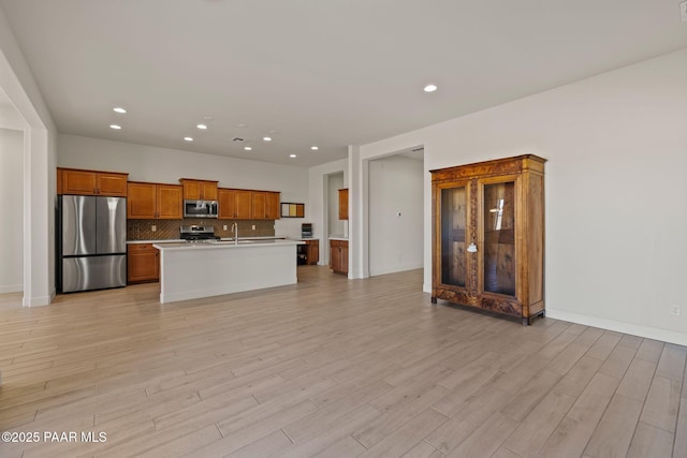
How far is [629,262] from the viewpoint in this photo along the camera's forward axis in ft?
11.3

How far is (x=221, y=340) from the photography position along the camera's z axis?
10.9 ft

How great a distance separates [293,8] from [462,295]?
12.9 ft

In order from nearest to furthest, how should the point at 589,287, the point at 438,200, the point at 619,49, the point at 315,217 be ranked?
the point at 619,49 → the point at 589,287 → the point at 438,200 → the point at 315,217

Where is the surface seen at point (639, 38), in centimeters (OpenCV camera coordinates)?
(277, -179, 291)

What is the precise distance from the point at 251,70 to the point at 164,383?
319 cm

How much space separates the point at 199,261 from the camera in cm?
523

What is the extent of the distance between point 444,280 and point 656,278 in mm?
2271

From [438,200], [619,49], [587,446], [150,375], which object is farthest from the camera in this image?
[438,200]

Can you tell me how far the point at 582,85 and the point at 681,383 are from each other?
325 centimetres

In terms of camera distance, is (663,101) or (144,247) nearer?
(663,101)

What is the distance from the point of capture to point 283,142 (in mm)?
6605

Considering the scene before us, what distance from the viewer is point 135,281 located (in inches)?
252

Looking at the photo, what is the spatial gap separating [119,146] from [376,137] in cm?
548

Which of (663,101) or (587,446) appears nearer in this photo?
(587,446)

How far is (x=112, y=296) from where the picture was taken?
210 inches

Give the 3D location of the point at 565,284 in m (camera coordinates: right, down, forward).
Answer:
(2.81, 0.71, 3.93)

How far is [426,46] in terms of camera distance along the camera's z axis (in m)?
3.03

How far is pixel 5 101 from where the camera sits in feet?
14.7

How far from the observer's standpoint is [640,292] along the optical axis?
11.1 feet

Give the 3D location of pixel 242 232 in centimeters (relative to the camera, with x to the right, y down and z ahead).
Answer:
(-275, 9, 841)

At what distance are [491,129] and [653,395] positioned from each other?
3.59 meters
